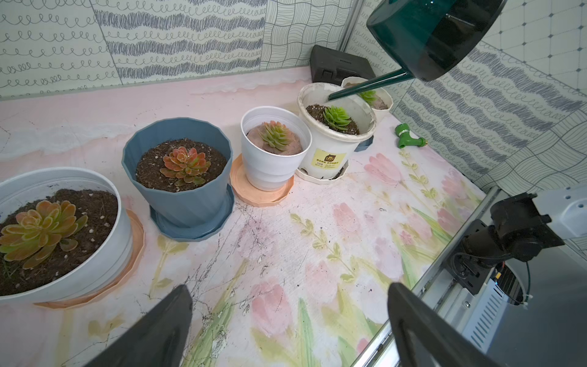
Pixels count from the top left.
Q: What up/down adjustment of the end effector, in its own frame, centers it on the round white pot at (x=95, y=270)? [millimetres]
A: It's 90 millimetres down.
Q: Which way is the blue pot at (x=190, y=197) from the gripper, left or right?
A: Left, judging by the image.
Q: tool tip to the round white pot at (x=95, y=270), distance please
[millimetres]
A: roughly 240 millimetres
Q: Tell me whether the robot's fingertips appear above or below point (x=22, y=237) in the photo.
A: The robot's fingertips appear below point (x=22, y=237) in the photo.
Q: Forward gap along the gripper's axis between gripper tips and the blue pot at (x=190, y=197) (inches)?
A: 6.4 inches in the pointing direction.
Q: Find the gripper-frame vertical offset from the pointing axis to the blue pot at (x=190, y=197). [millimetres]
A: You'd move 50 millimetres down.
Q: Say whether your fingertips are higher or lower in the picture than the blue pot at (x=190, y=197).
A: The fingertips are lower in the picture.
